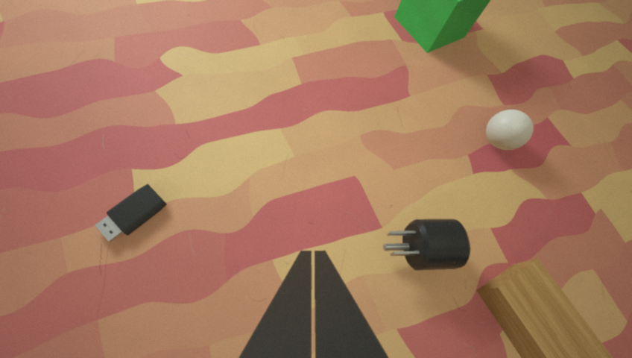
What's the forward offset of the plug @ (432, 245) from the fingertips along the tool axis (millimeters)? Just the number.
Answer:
71
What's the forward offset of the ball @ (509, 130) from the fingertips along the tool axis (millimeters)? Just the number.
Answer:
143
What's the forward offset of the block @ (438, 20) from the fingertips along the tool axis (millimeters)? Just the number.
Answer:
203
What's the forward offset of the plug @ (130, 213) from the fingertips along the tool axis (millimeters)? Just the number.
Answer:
85
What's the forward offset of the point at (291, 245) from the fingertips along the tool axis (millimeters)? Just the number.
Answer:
92
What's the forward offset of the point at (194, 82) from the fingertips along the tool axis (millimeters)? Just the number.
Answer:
164
